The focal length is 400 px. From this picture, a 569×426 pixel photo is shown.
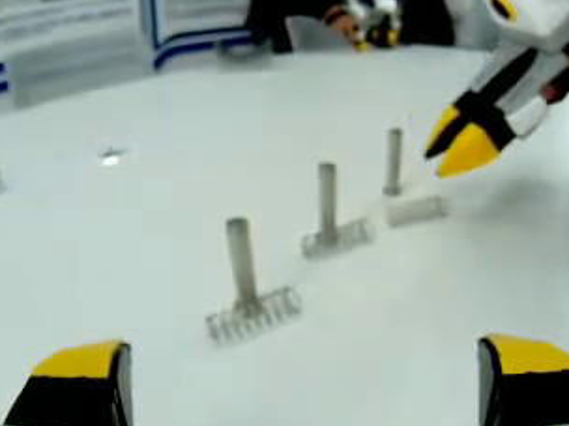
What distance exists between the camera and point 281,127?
1.732 ft

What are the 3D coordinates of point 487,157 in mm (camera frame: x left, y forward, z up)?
(-149, 263, 37)

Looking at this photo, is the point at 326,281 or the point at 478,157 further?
the point at 478,157

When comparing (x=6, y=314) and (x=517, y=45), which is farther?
(x=517, y=45)

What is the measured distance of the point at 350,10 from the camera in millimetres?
1257

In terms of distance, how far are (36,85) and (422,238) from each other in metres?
0.983

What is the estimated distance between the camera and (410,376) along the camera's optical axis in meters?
0.173

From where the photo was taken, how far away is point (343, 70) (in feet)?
3.175

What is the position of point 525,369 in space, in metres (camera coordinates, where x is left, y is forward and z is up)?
(-0.062, 0.086, -0.044)

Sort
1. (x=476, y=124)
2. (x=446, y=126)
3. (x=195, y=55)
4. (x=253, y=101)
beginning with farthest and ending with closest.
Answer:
(x=195, y=55) → (x=253, y=101) → (x=446, y=126) → (x=476, y=124)

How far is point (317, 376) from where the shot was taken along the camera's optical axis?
180 mm

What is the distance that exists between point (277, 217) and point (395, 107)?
386mm

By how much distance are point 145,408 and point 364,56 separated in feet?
3.968

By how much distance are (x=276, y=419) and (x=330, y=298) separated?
8.8 centimetres

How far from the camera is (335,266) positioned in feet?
0.845

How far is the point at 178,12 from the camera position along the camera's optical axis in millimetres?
2062

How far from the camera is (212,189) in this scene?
0.366 metres

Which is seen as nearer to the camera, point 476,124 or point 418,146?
point 476,124

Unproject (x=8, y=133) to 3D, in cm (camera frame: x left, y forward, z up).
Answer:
(52.8, 61.3, 13.1)

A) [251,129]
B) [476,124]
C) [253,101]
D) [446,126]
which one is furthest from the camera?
[253,101]

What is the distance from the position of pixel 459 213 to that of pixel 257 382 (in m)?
0.213

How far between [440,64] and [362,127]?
71.5cm

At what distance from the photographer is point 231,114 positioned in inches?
23.71
